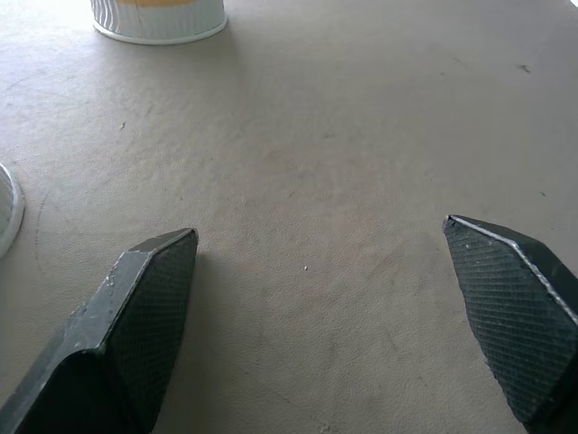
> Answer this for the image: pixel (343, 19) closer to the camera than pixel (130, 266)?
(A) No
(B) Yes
A
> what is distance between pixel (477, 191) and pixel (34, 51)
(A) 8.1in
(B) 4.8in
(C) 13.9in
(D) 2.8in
A
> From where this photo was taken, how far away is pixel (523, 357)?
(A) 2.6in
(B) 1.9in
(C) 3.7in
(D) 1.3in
A
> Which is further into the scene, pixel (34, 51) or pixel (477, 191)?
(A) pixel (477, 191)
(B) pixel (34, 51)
B
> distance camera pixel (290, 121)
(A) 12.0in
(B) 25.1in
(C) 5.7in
C
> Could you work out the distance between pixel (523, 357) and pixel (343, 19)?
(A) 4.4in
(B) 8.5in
B
